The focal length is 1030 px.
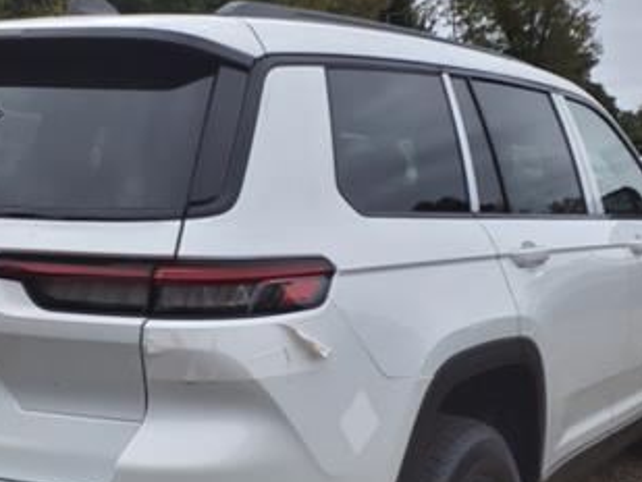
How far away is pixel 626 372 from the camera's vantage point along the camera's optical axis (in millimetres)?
3849

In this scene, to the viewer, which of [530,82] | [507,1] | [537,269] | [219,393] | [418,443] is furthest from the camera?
[507,1]

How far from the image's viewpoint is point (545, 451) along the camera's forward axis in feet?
10.3

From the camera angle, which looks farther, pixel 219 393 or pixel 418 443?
pixel 418 443

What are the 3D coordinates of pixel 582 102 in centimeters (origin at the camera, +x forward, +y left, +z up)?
(414, -102, 54)

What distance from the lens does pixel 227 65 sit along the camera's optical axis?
219 cm

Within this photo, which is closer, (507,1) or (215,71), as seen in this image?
(215,71)

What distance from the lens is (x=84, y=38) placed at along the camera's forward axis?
2268mm

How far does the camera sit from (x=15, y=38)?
2.36m

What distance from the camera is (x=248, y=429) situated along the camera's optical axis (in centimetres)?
199

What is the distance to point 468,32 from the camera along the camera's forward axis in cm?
5666

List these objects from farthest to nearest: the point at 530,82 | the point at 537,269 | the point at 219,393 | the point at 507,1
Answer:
the point at 507,1 → the point at 530,82 → the point at 537,269 → the point at 219,393

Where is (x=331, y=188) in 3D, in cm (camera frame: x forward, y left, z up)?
(229, -2, 12)

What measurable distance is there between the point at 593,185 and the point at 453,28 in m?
54.9

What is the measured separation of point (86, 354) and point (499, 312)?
1203mm

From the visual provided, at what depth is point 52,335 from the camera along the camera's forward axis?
199 centimetres

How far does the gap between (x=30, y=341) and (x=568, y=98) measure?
2560 mm

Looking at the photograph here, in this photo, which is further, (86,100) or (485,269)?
(485,269)

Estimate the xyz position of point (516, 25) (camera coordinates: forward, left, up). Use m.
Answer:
(57.26, -10.57, 11.68)

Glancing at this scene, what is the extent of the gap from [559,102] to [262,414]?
2.24 m

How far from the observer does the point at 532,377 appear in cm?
298

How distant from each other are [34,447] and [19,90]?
0.83m

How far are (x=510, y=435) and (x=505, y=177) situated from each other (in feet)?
2.53
